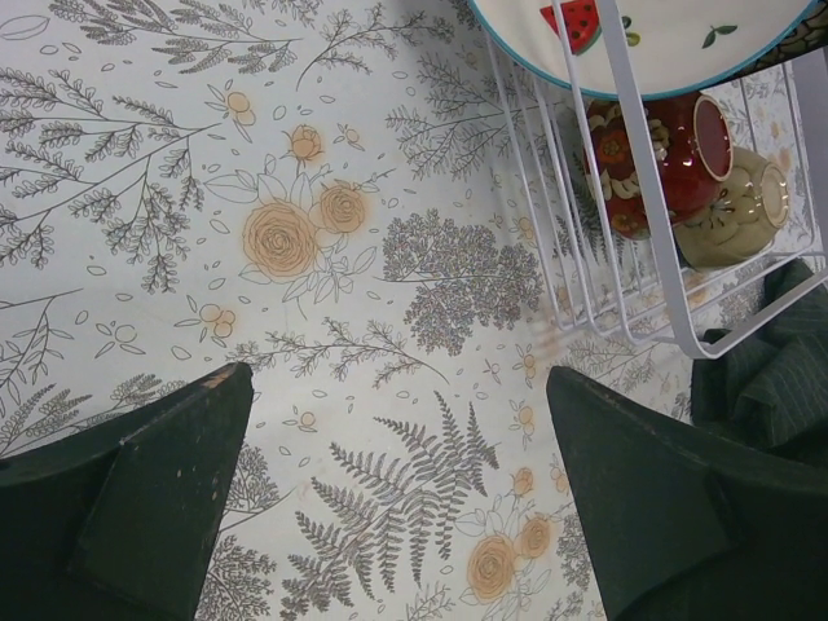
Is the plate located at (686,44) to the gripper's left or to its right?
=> I'd say right.
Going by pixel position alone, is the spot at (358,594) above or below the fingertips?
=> The spot at (358,594) appears below the fingertips in the image.
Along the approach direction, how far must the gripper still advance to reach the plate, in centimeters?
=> About 21.1 centimetres.
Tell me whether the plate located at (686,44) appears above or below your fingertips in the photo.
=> The plate located at (686,44) appears above the fingertips in the photo.
